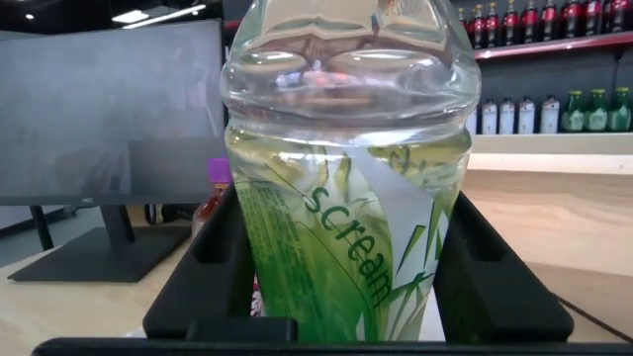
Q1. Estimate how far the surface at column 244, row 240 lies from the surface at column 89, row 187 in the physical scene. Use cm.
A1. About 57.4 centimeters

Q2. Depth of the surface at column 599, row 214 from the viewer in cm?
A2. About 41.2 centimeters

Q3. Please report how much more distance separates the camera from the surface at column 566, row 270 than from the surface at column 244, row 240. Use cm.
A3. About 34.4 centimeters

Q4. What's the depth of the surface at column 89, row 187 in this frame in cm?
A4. About 54.0 centimeters

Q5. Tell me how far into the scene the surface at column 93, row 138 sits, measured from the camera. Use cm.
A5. About 52.7 centimeters

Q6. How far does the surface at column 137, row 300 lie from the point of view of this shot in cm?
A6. About 45.1 centimeters

